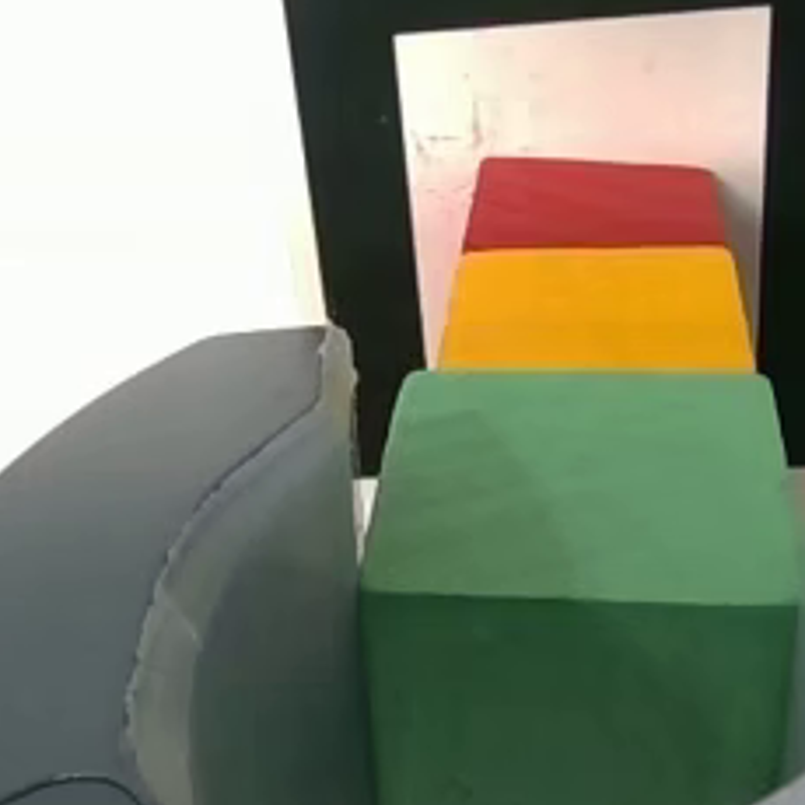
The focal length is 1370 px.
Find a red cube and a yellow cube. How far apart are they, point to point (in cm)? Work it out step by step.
Red cube: pixel (600, 208), depth ~ 22.0 cm
Yellow cube: pixel (600, 313), depth ~ 18.5 cm
Offset in the image plane ~ 2.2 cm
Depth offset = 22.0 - 18.5 = 3.5 cm
Total distance = sqrt(offset in the image plane**2 + depth offset**2) = sqrt(2.2**2 + 3.5**2) = 4.1 cm
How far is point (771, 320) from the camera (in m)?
0.247
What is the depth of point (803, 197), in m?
0.234
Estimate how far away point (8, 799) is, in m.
0.074
